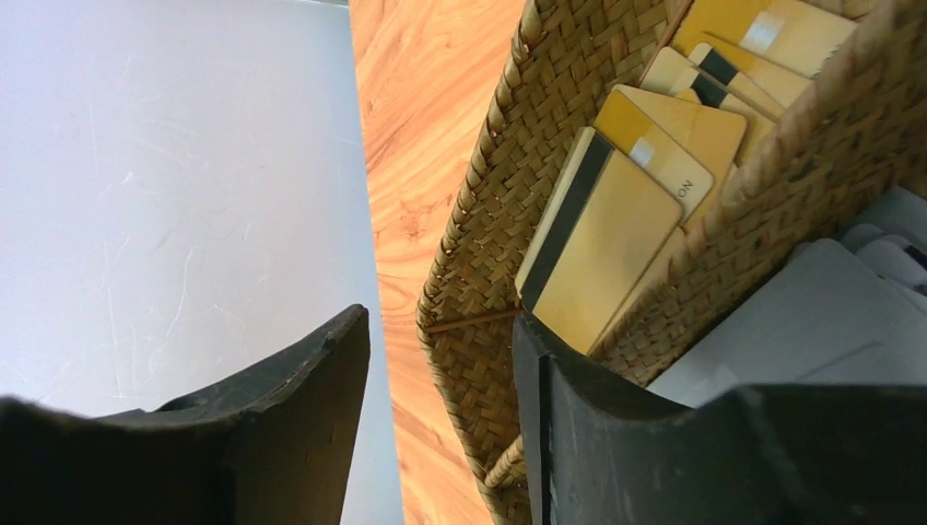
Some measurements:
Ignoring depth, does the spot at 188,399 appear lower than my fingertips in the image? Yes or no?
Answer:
yes
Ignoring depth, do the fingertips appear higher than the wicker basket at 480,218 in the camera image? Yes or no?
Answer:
no
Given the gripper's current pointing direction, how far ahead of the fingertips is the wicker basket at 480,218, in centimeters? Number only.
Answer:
5.2
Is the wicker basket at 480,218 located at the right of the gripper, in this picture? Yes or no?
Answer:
yes
